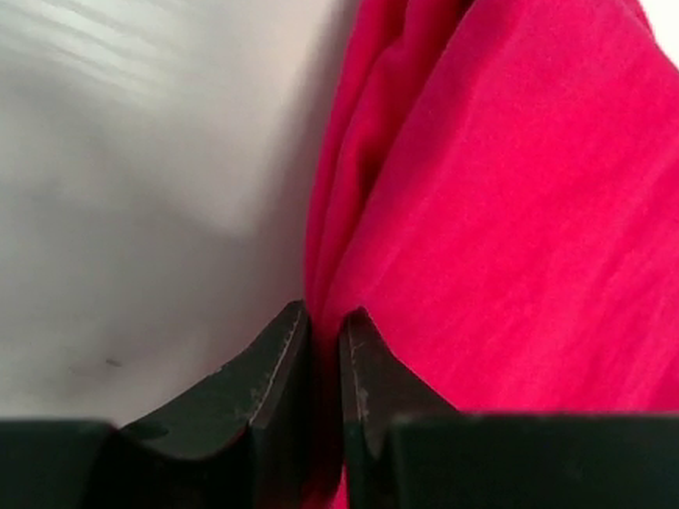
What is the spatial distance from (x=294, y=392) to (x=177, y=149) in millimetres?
61

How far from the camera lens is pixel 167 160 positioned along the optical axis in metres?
0.134

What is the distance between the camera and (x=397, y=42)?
0.138 metres

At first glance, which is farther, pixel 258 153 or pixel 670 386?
pixel 670 386

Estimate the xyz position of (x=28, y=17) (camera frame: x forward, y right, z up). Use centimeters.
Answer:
(11.1, -5.7, 4.3)

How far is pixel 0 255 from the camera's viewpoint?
123mm

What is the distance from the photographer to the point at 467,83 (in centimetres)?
13.1

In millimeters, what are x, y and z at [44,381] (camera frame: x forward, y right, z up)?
(137, -66, -28)

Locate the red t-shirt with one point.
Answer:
(559, 220)

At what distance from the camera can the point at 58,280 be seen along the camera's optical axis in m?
0.131

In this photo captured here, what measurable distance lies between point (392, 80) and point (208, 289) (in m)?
0.067

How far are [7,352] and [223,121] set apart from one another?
0.068 m

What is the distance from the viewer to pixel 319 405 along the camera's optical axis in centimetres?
12.4

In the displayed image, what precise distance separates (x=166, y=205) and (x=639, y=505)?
122mm

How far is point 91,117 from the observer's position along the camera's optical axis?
122 mm

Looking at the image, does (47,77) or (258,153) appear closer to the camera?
(47,77)

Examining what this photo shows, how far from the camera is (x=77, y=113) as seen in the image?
4.76 inches

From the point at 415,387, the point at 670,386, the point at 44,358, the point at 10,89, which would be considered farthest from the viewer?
the point at 670,386
